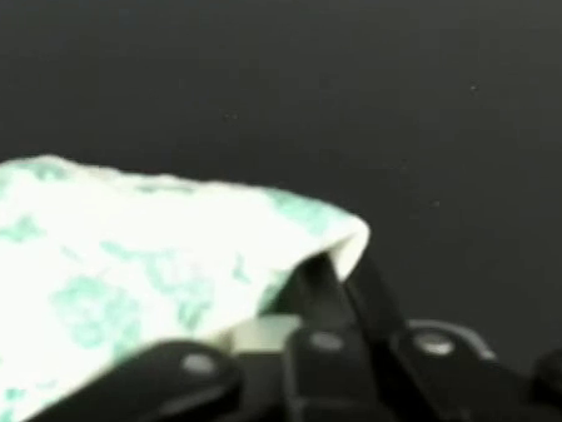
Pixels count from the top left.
the surface at (281,363) rearward offset from the surface at (555,415): 2.3 centimetres.
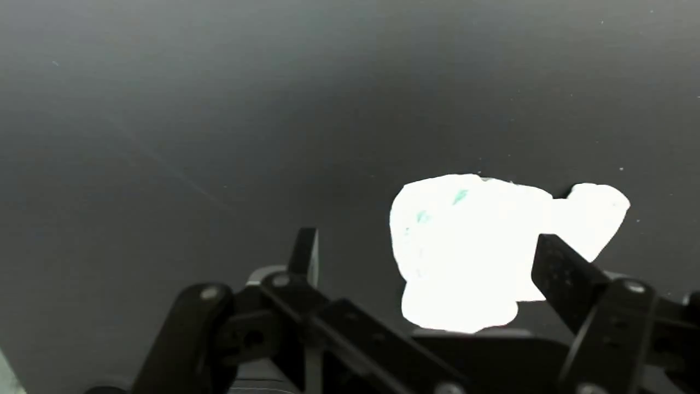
the surface at (103,217) rearward offset from the surface at (502,75): 9.3 centimetres.
